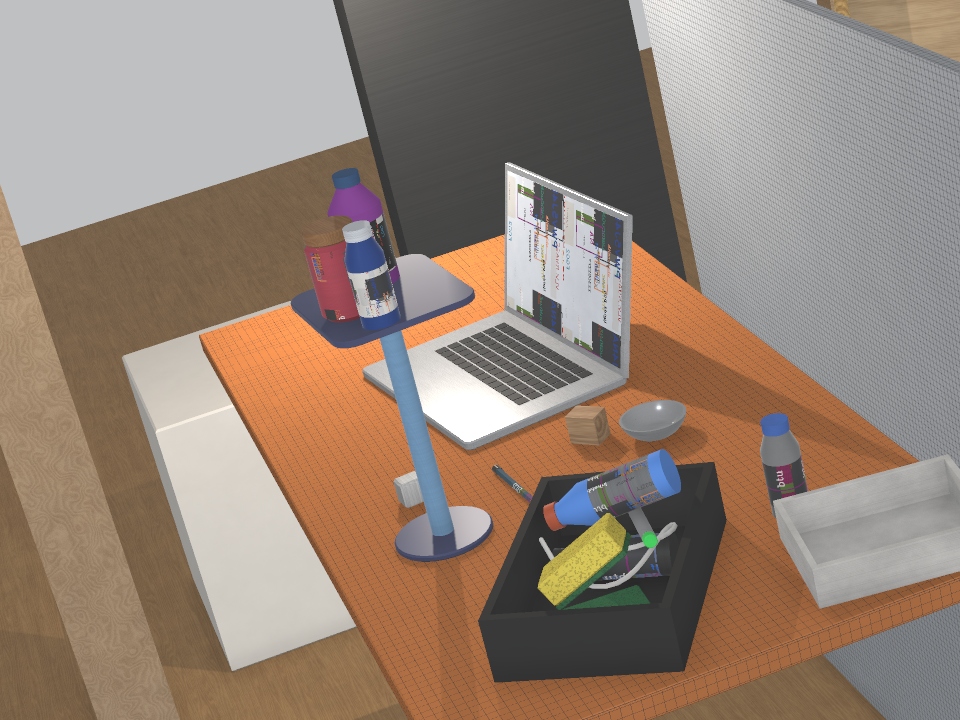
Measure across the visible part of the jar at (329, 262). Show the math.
Physical size ≈ 11.3 cm
Edges: (326, 217), (333, 321)
Apparent size = √((333 - 326)² + (321 - 217)²) = 104 px
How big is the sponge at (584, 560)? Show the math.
Physical size ≈ 10.5 cm
Edges: (545, 594), (623, 528)
Apparent size = √((623 - 545)² + (594 - 528)²) = 102 px
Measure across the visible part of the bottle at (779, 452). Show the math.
Physical size ≈ 9.1 cm
Edges: (772, 414), (788, 495)
Apparent size = √((788 - 772)² + (495 - 414)²) = 83 px
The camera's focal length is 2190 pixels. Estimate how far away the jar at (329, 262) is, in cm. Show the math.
Depth = focal length · physical size / apparent size = 2190 · 11.3 / 104 = 238.0 cm
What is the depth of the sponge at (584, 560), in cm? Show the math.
Depth = focal length · physical size / apparent size = 2190 · 10.5 / 102 = 225.4 cm
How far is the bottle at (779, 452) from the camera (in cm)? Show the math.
Depth = focal length · physical size / apparent size = 2190 · 9.1 / 83 = 240.1 cm
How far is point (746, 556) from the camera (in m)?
2.356
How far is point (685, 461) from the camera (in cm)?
259.1
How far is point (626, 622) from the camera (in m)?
2.169
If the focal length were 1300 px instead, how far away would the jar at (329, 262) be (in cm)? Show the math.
Depth = focal length · physical size / apparent size = 1300 · 11.3 / 104 = 141.3 cm
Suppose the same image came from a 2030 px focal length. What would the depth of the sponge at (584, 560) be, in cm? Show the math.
Depth = focal length · physical size / apparent size = 2030 · 10.5 / 102 = 209.0 cm
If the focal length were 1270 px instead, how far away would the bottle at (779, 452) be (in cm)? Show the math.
Depth = focal length · physical size / apparent size = 1270 · 9.1 / 83 = 139.2 cm
